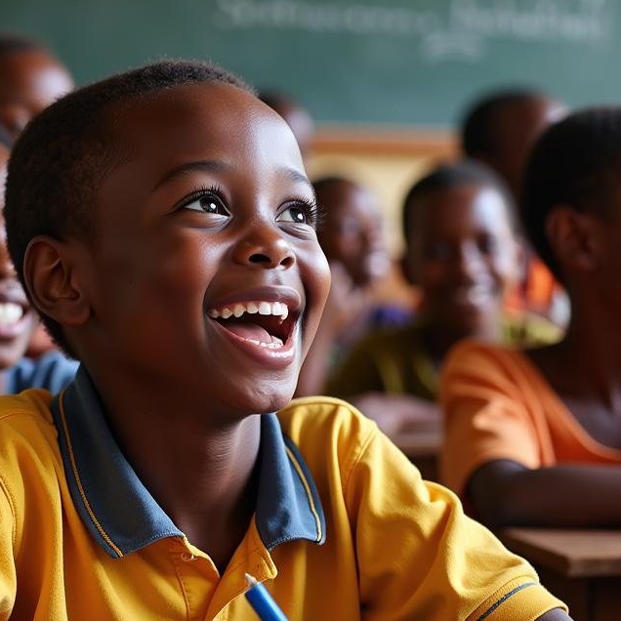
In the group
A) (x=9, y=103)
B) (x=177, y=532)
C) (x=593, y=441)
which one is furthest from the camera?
(x=9, y=103)

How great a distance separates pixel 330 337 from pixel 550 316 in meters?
0.83

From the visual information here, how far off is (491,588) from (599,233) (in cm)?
135

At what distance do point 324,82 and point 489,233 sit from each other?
95.3 inches

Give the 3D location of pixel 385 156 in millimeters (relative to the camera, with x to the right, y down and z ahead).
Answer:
(324, -668, 5925)

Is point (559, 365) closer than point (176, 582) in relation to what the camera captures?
No

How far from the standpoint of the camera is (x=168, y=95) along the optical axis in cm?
122

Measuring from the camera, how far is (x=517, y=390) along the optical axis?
2.28m

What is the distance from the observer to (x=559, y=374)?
2.35 meters

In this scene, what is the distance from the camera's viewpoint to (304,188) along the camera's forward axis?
1.21 meters

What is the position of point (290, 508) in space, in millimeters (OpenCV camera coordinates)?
(-18, 176, 1202)

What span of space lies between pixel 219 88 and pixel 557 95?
5.04 metres

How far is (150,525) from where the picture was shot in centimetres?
114

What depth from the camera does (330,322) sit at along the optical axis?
3963 millimetres

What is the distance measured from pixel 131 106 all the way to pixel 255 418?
0.31m

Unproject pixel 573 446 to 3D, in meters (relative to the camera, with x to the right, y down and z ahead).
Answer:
(0.43, 0.22, 2.25)

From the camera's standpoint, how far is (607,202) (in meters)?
2.39

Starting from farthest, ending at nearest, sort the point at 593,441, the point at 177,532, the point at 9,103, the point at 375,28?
the point at 375,28 → the point at 9,103 → the point at 593,441 → the point at 177,532

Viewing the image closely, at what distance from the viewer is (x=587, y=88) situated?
613 centimetres

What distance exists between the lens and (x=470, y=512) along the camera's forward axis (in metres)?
2.16

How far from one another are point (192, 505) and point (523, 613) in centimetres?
32

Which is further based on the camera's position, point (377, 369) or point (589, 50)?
point (589, 50)

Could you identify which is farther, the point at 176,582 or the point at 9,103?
the point at 9,103
